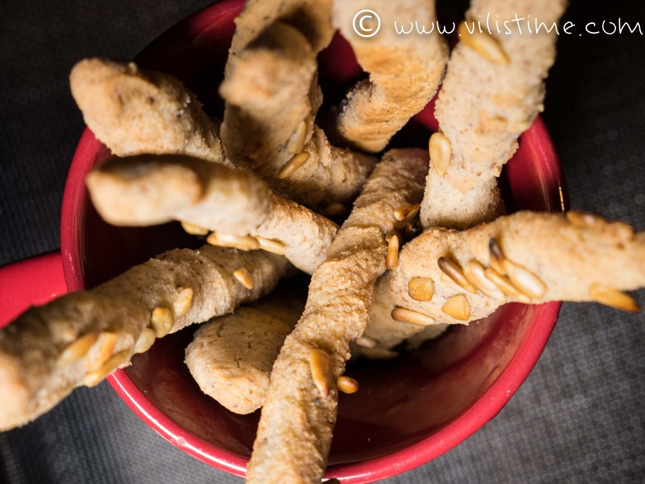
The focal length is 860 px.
- Which has the larger distance to the camera, point (x=45, y=290) or the baked dough stick @ (x=209, y=205)?
= point (x=45, y=290)
- Which has the larger distance to the camera, point (x=446, y=259) or the seed embedded in dough @ (x=613, y=298)?
= point (x=446, y=259)
- What's the length of the vector from point (x=446, y=259) to point (x=45, y=290)? Give it in meters. Number only.
= 0.122
